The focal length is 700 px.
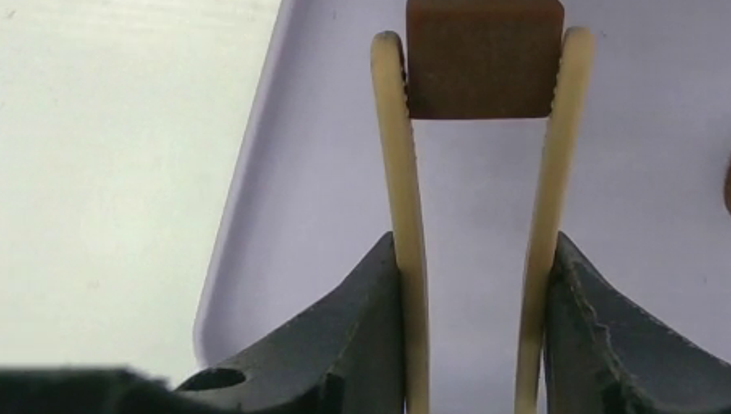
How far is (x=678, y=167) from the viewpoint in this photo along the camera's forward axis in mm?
189

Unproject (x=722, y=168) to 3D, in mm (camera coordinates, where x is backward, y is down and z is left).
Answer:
(-188, -11, -103)

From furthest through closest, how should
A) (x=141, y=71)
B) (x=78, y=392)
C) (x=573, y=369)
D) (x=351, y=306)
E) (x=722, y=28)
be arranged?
(x=141, y=71) → (x=722, y=28) → (x=351, y=306) → (x=573, y=369) → (x=78, y=392)

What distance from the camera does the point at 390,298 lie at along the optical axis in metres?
0.11

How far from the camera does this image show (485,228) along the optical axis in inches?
8.10

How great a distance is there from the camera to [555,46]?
0.10 meters

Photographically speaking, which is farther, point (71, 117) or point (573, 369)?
point (71, 117)

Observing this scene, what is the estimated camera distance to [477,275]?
21.6 centimetres

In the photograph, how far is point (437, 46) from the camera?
0.10m

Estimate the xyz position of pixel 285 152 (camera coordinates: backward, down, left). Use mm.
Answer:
(-196, -15, 21)

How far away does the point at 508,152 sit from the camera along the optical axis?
19.1 centimetres

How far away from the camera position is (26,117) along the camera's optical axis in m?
0.20

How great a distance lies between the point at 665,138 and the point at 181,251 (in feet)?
0.47

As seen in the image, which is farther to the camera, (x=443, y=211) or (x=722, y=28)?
(x=443, y=211)

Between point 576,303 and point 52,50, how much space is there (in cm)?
14.8

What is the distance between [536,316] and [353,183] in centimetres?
9.0

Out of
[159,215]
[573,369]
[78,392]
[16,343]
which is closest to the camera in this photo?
[78,392]

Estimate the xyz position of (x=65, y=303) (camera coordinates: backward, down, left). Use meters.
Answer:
(-0.233, 0.029, 0.089)

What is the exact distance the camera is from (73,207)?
0.21 m

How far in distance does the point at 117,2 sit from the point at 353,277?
4.03 inches

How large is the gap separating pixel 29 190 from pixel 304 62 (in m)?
0.09

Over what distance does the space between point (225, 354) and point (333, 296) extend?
140 mm

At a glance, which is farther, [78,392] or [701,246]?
[701,246]
